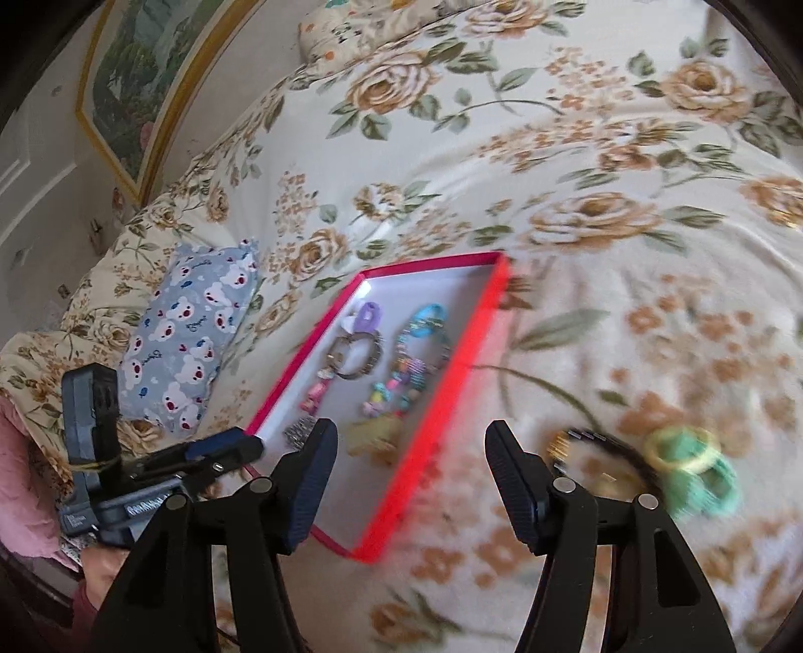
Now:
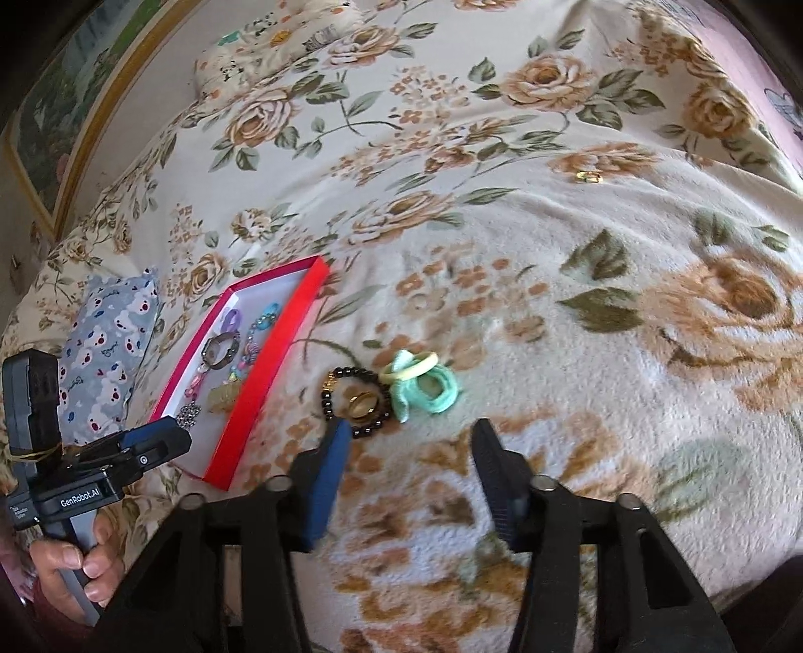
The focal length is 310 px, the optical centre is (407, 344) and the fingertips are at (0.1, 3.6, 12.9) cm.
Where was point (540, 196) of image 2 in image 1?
[753, 234]
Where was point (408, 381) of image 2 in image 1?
[697, 476]
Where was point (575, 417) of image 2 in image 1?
out of view
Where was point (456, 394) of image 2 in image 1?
[740, 496]
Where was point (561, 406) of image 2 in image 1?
out of view
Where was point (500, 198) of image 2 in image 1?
[714, 225]
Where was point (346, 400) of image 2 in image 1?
[586, 476]
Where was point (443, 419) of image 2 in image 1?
[717, 522]
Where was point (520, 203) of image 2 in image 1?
[740, 239]
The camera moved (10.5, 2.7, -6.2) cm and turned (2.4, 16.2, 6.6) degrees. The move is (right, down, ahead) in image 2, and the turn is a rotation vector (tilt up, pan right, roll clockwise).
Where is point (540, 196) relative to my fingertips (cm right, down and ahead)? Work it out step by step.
Match in image 1: (753, 234)
Lens distortion: too large to triangulate
Depth ≈ 25.5 cm
Right of the camera ≈ 12.8 cm
Down from the camera ≈ -14.3 cm
From the fingertips = (right, down, depth) - fingertips = (12.8, -14.3, 25.5) - (0.1, 3.6, 12.9) = (12.7, -17.9, 12.6) cm
If I closed now, would that point be between the fingertips? no
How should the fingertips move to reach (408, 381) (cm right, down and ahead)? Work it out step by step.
Match in image 1: (697, 476)
Lens distortion: too large to triangulate
Depth ≈ 17.7 cm
Right of the camera = (x - centre x) × depth / focal length = (408 - 407) × 17.7 / 310 = 0.1 cm
Down from the camera = (y - centre y) × depth / focal length = (381 - 344) × 17.7 / 310 = 2.1 cm
From the fingertips = (right, down, depth) - fingertips = (0.1, 2.1, 17.7) - (0.1, 3.6, 12.9) = (0.0, -1.5, 4.8) cm
If I closed now, would that point be between the fingertips? no
